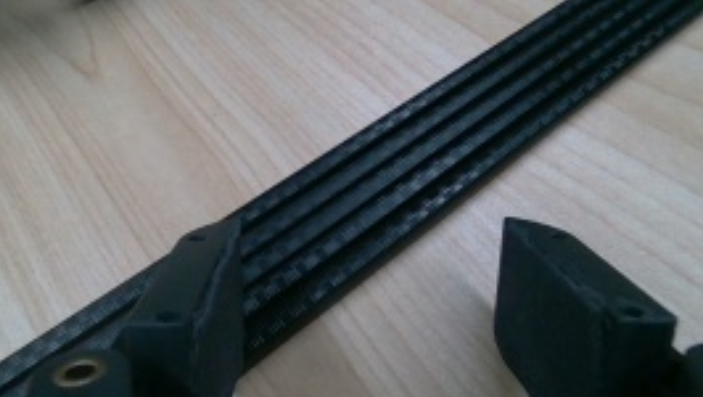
Prompt: Ranking the sticks at (503, 78) and the surface at (381, 6) by distance from the camera, which comes out farther?
Response: The surface at (381, 6)

Prompt: From where this photo was taken, how far away is the surface at (27, 300) (centimeters)? Spell it out.
Response: Twelve centimetres

Prompt: Depth reading at the surface at (511, 138) (centimeters)? Spell it out.
Response: Thirteen centimetres

